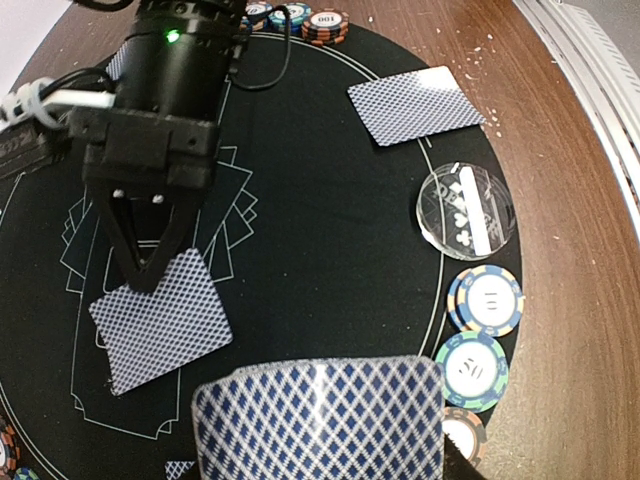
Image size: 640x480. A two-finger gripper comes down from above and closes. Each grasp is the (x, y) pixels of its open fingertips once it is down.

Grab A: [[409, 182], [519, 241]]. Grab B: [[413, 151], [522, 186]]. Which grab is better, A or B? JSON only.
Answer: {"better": "A", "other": "slips"}

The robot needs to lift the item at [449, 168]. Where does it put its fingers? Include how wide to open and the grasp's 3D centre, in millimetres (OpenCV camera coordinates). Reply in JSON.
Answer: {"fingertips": [[409, 173], [519, 253]], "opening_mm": 84, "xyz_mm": [82, -23, 190]}

